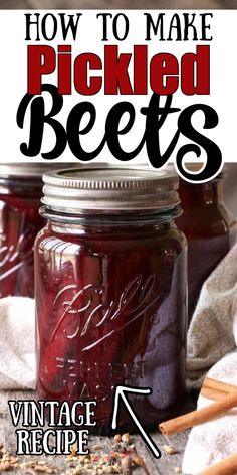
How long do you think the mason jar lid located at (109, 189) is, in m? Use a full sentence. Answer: The real-world length of the mason jar lid located at (109, 189) comes to approximately 0.072 m.
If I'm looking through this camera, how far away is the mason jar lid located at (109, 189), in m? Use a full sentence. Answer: The camera is separated from the mason jar lid located at (109, 189) by 0.848 m.
